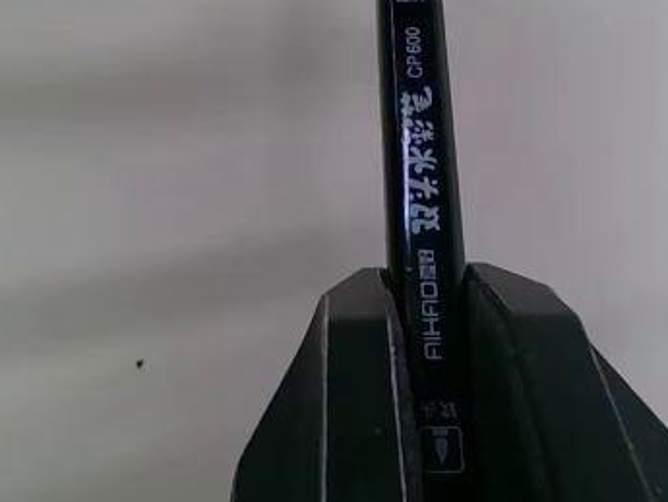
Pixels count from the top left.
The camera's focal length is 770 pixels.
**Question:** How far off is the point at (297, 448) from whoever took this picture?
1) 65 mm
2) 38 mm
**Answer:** 1) 65 mm

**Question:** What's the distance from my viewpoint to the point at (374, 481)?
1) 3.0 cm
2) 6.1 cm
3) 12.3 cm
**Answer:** 2) 6.1 cm

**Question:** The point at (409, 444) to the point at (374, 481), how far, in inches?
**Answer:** 0.2 in

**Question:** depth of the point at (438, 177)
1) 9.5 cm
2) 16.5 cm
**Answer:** 1) 9.5 cm

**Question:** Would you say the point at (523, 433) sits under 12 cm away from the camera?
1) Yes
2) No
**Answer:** 1) Yes

